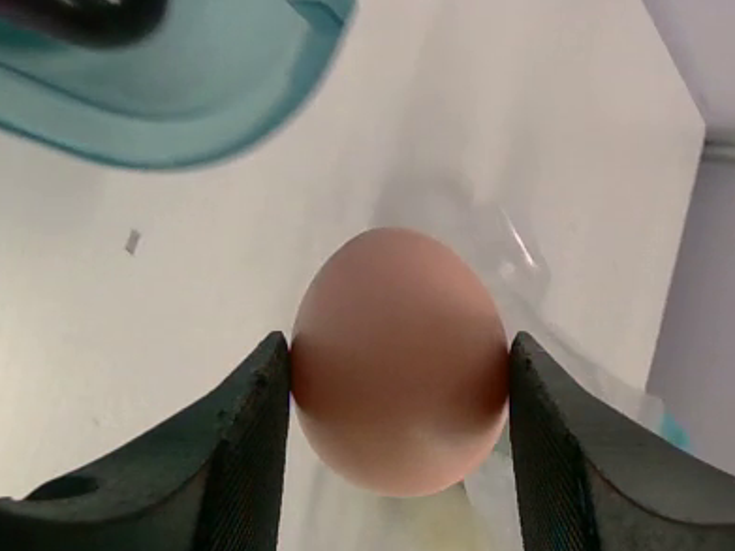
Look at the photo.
- lens-to-point at (12, 279) distance (centimeters): 26.0
- camera-to-point at (707, 115) distance (centimeters): 83.2
- the point at (12, 279) → the point at (707, 115) length (centimeters): 79.8
- the point at (619, 271) distance from viewpoint (centimeters): 68.4
- the point at (719, 316) depth (from camera) (centimeters): 84.7
